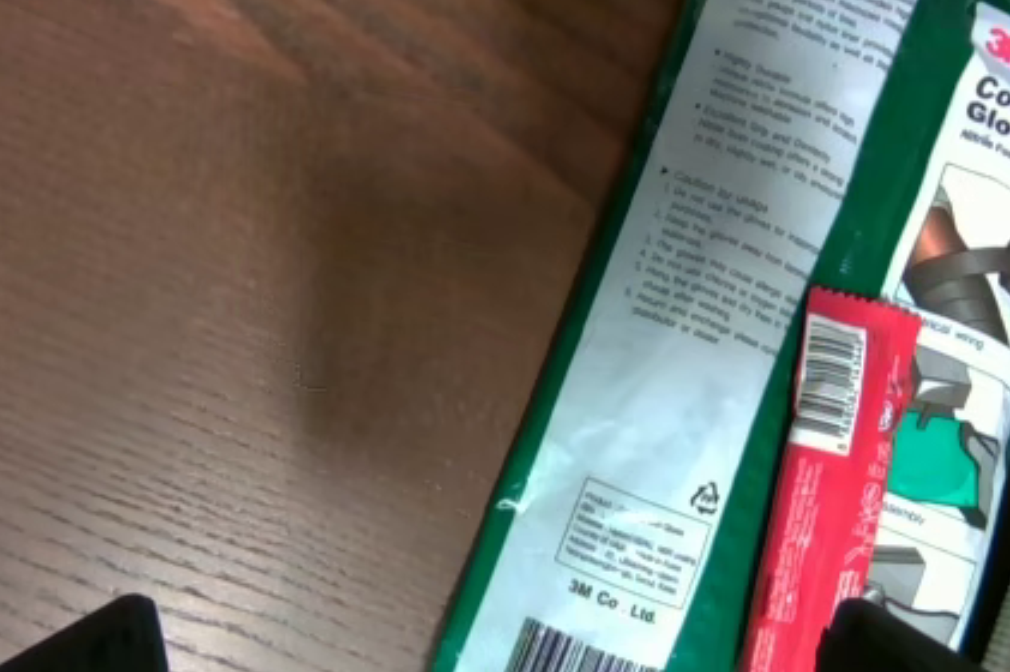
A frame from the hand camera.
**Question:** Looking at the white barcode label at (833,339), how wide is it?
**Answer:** 0.6 inches

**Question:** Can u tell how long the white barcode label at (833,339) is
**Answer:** 1.3 inches

